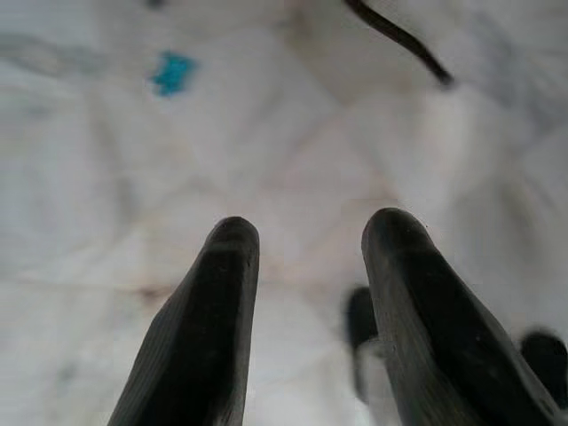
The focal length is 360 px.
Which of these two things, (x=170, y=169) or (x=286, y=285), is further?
(x=170, y=169)

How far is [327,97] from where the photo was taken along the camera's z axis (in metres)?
0.721

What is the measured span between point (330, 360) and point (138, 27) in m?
0.756

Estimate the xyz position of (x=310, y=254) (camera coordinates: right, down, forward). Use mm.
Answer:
(44, 73, 650)

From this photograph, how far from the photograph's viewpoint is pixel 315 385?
0.607 metres

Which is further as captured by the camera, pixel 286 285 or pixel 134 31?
pixel 134 31

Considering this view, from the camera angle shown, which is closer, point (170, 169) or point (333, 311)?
point (333, 311)

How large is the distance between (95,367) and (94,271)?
7.00 inches

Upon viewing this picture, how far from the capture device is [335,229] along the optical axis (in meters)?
0.656

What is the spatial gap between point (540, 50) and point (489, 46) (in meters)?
0.102

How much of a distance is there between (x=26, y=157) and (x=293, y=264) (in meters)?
0.595

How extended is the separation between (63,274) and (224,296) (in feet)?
2.593

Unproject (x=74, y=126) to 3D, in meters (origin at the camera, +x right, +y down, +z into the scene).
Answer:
(-0.432, -0.178, 0.750)

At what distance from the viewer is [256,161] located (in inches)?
27.88

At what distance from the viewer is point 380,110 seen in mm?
705

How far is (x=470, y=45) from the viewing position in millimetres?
722

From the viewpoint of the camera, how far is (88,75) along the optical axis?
75.8 cm

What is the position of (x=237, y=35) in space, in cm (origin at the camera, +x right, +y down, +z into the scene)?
(-9.9, -36.5, 75.1)

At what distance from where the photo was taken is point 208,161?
71.4 centimetres

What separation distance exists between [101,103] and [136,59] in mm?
116

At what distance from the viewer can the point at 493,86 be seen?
0.710m
